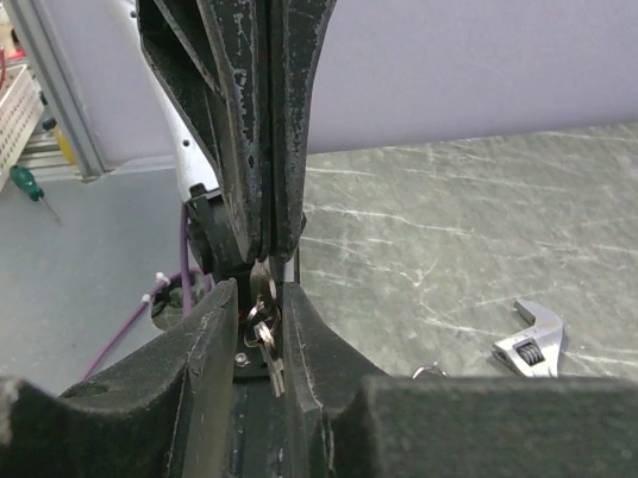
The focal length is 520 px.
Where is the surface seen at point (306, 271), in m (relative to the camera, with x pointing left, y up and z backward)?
(0.015, -0.035, -0.555)

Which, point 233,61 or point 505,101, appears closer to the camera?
point 233,61

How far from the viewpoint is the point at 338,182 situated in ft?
2.20

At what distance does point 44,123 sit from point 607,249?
2.754 ft

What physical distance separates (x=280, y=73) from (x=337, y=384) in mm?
68

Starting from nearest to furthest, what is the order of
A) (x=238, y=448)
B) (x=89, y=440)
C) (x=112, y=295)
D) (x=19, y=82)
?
1. (x=89, y=440)
2. (x=238, y=448)
3. (x=112, y=295)
4. (x=19, y=82)

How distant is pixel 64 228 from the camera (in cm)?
63.8

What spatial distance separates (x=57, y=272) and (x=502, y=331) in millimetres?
483

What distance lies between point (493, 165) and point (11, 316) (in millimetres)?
598

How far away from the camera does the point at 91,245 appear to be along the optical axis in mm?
609

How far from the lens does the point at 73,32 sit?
24.13 inches

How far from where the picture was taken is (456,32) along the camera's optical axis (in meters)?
0.65

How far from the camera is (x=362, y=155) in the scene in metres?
0.71

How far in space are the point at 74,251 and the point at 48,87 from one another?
0.713ft

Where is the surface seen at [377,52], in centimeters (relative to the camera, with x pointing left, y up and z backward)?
(-7.3, 23.6, -65.7)

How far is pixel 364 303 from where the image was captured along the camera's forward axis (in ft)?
1.70

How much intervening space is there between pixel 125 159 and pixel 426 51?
0.44 metres

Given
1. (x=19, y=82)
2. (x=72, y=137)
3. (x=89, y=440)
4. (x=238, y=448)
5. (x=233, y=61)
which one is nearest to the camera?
(x=89, y=440)

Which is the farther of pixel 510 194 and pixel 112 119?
pixel 112 119

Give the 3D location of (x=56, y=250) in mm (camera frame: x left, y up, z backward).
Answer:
(324, -14, -610)

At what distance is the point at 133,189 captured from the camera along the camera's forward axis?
0.69m

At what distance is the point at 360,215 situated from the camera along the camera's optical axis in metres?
0.62

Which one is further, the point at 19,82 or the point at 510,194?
the point at 19,82
